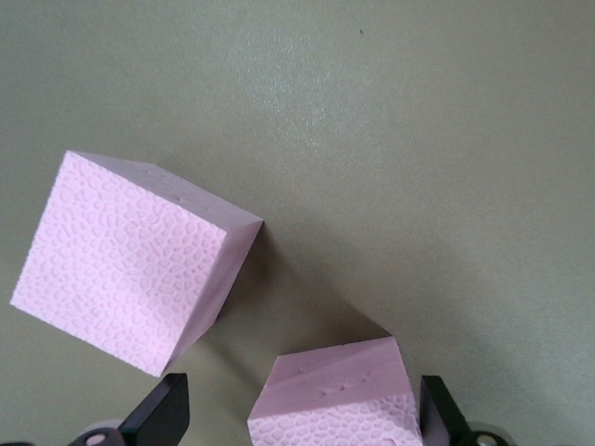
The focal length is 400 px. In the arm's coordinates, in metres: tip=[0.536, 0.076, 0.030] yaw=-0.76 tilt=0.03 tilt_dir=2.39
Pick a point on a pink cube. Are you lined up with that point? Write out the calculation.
Pink cube: pixel (333, 423)
Going straight down, the gripper lands at: (304, 397)
Offset right in the picture ≈ 0.014 m
Offset up in the picture ≈ 0.003 m
Picture right, in the arm's axes = (cos(yaw), sin(yaw)) = (cos(-0.76), sin(-0.76)) = (0.725, -0.689)
Picture up, in the arm's axes = (-sin(yaw), cos(yaw)) = (0.689, 0.725)
Move = offset right · picture right + offset up · picture up = 0.014 · (0.725, -0.689) + 0.003 · (0.689, 0.725) = (0.012, -0.007) m
Goal = tip + move = (0.536, 0.076) + (0.012, -0.007) = (0.548, 0.069) m
Length of the move = √(0.012² + (-0.007)²) = 0.014 m
Lined up (within 0.02 m)? 0.014 < 0.02, so yes
